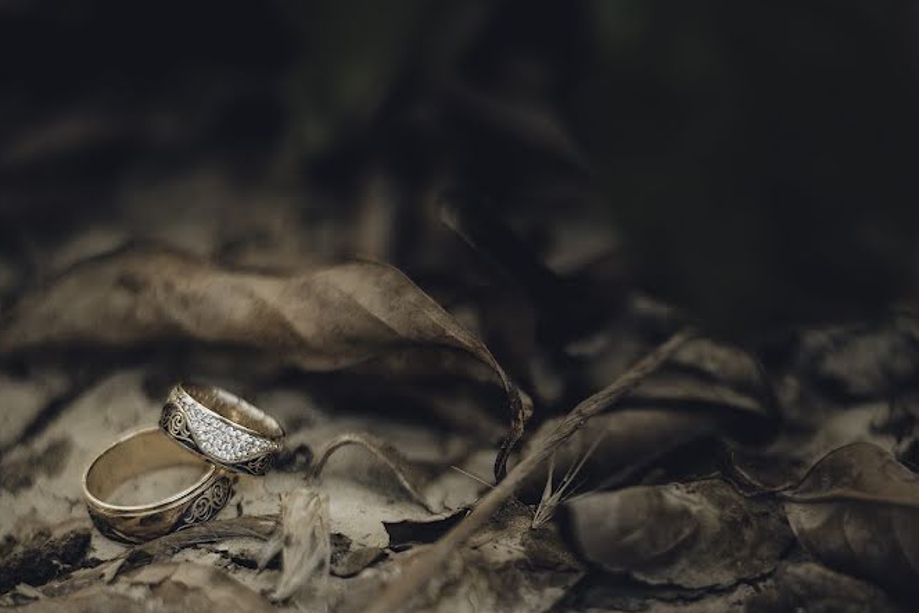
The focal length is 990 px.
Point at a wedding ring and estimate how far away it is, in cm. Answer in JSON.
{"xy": [160, 511], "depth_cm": 14.6}
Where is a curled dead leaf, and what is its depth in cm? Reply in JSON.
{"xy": [254, 316], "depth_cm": 14.3}
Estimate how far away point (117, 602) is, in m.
0.123
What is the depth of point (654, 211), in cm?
9.3
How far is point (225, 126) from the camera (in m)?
0.151
